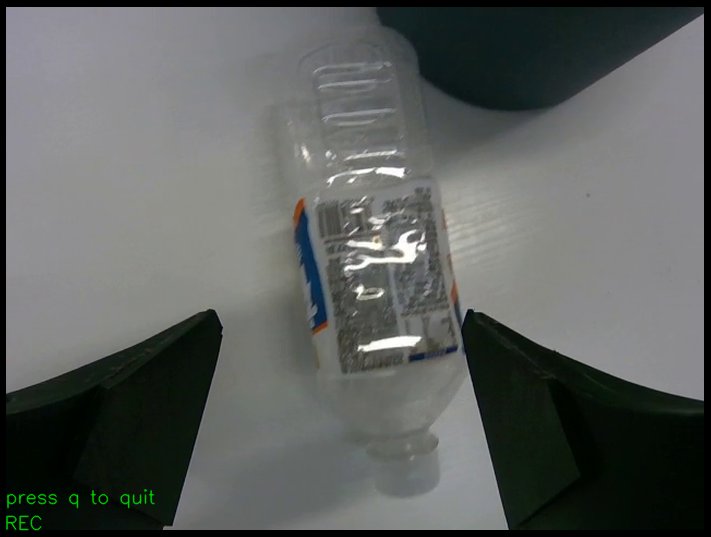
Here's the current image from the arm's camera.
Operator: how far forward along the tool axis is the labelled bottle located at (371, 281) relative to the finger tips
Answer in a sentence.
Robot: The gripper's remaining advance to be level with the labelled bottle located at (371, 281) is 20 millimeters.
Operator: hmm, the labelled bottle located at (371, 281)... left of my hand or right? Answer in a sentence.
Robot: In the photo, the labelled bottle located at (371, 281) is found to the right of the gripper.
